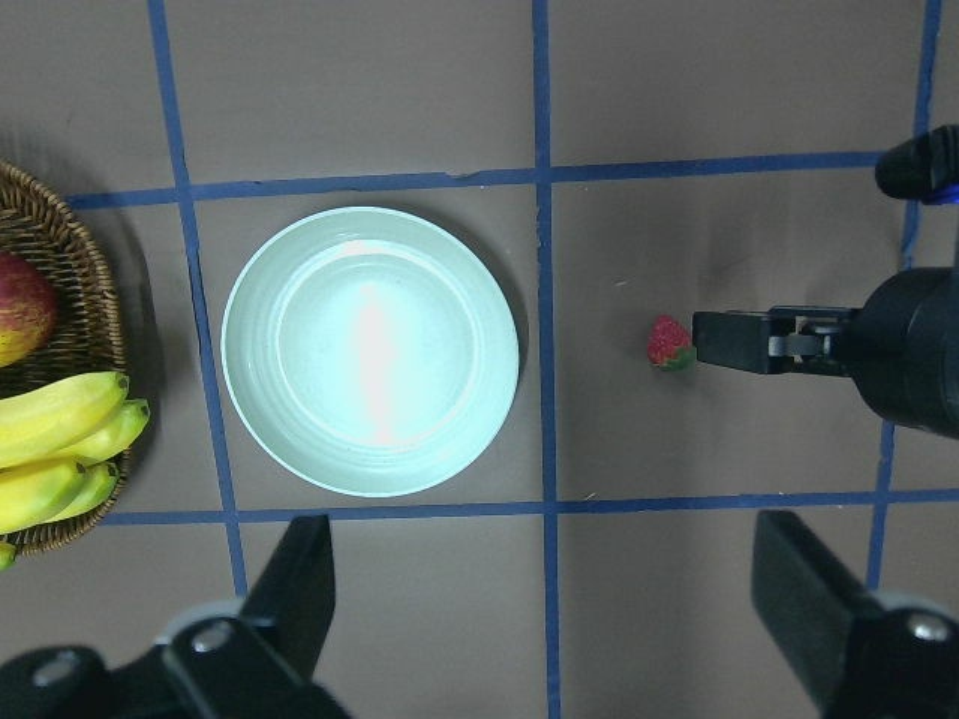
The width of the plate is 19.7 cm.
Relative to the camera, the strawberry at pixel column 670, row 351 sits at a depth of 45.6 cm.
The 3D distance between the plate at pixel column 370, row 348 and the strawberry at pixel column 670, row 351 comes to 20.0 cm.
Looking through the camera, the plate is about 48.0 cm away.
